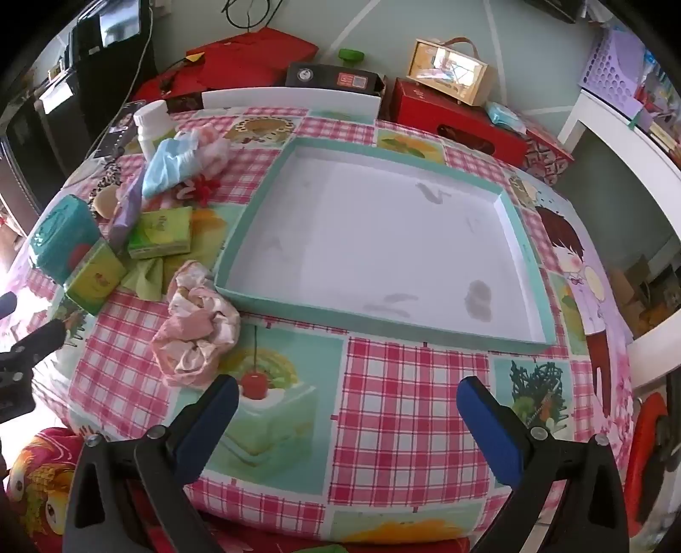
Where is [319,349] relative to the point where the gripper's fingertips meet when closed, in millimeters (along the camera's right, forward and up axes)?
(-20, 60, 0)

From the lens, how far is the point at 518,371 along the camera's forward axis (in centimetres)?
19.5

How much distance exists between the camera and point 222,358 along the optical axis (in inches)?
6.92

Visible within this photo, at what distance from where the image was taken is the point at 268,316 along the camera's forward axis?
0.197 meters

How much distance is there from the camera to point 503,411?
0.243 ft

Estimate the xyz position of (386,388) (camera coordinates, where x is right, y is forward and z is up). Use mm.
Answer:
(29, 179, -63)

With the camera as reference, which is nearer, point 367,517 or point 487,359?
point 367,517

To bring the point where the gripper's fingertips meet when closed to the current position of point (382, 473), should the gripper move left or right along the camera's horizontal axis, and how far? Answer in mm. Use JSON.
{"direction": "right", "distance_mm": 24}

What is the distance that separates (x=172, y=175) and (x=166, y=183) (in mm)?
11

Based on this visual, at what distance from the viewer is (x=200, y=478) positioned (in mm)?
127

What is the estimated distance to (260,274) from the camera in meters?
0.211

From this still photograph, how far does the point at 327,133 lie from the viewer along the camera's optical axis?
351 mm

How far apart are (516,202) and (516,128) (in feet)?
1.006

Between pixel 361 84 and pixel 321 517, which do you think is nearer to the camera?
pixel 321 517

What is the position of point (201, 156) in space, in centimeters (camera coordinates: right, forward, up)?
(-16.7, 23.7, 16.7)

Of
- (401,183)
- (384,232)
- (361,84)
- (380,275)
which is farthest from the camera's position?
(361,84)

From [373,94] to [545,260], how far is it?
44.4 centimetres

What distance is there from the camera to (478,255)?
0.255 m

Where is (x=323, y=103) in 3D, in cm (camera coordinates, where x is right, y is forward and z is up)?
(-4.4, 41.7, 39.7)

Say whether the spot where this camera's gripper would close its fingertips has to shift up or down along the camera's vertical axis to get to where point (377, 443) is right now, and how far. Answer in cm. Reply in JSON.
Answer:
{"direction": "down", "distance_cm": 6.1}

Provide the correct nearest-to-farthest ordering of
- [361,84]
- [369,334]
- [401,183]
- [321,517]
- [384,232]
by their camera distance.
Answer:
[321,517] < [369,334] < [384,232] < [401,183] < [361,84]

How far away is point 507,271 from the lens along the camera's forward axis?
252 mm

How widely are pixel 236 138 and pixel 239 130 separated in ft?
0.111

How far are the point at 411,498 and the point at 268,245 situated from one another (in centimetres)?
23.5

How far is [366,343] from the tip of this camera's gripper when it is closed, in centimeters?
6.8

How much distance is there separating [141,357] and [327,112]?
469 mm

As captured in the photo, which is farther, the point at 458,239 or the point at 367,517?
the point at 458,239
